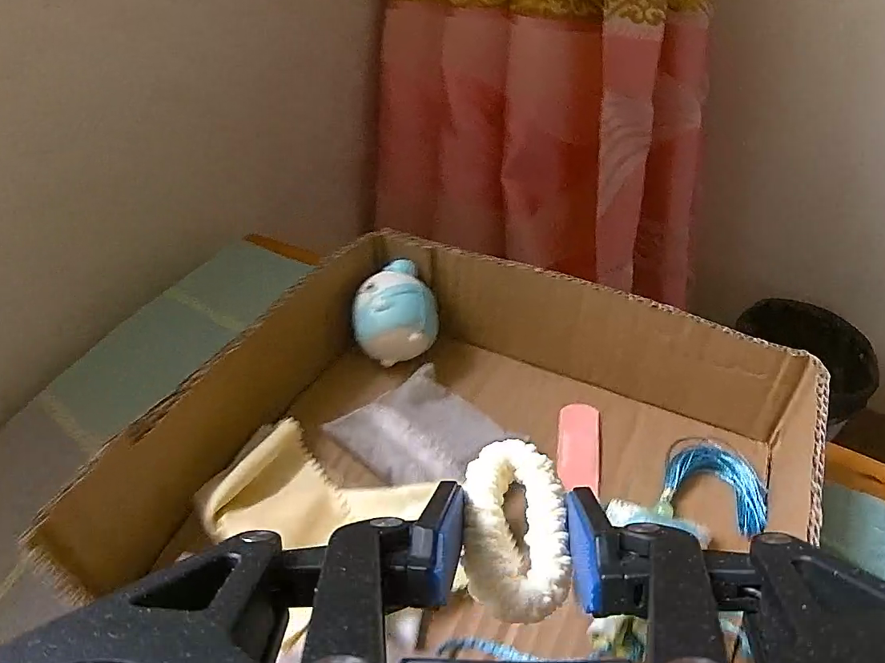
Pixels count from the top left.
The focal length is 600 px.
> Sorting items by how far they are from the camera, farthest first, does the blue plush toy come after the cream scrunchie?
No.
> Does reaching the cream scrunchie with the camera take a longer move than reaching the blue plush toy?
No.
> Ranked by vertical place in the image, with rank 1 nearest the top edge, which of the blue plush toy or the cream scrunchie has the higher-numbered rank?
The cream scrunchie.
